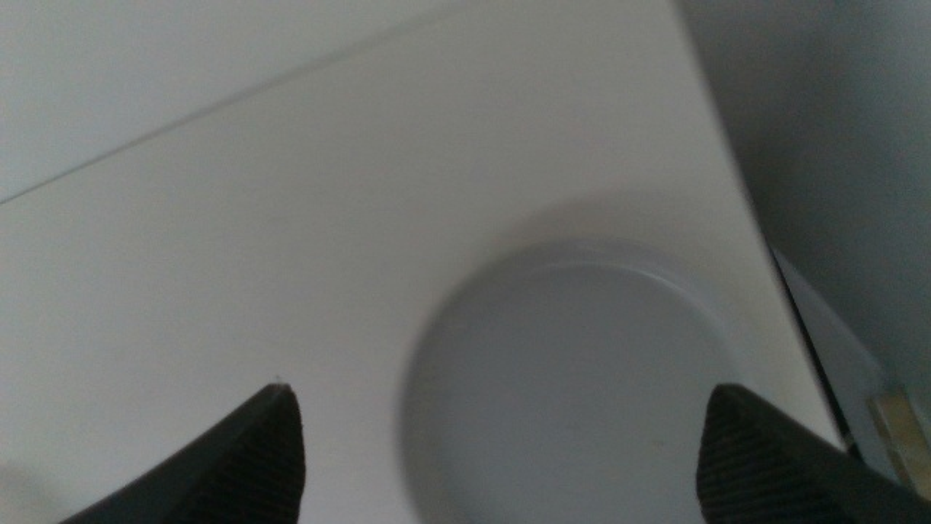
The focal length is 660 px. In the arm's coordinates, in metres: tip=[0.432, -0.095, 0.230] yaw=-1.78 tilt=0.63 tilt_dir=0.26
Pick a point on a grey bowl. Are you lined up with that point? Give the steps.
Grey bowl: pixel (573, 387)
Going straight down, the gripper lands at: (620, 409)
Error right in the picture ≈ -0.024 m
Error up in the picture ≈ 0.010 m
Picture right, in the arm's axes = (cos(yaw), sin(yaw)) = (cos(-1.78), sin(-1.78)) = (-0.208, -0.978)
Picture up, in the arm's axes = (-sin(yaw), cos(yaw)) = (0.978, -0.208)
Move = error right × picture right + error up × picture up = -0.024 × (-0.208, -0.978) + 0.010 × (0.978, -0.208) = (0.015, 0.021) m
Goal = tip + move = (0.432, -0.095) + (0.015, 0.021) = (0.447, -0.074) m
Length of the move = √(0.015² + 0.021²) = 0.026 m
Lined up (within 0.02 m)? 0.026 ≥ 0.02, so no
